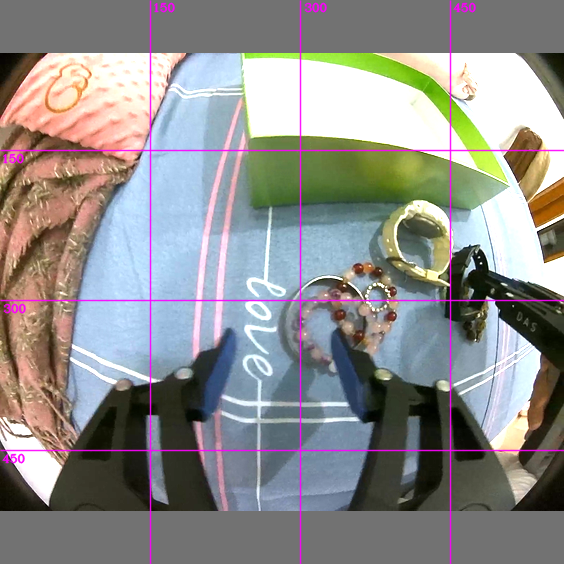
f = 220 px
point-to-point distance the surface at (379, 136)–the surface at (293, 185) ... 15.2 cm
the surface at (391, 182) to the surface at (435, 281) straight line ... 8.6 cm
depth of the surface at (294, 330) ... 14.1 cm
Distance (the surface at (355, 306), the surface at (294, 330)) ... 4.7 cm
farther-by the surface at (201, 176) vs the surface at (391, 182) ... 2.2 cm
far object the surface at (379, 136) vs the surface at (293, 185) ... the surface at (379, 136)
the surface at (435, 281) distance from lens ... 14.3 cm
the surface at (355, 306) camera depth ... 14.7 cm
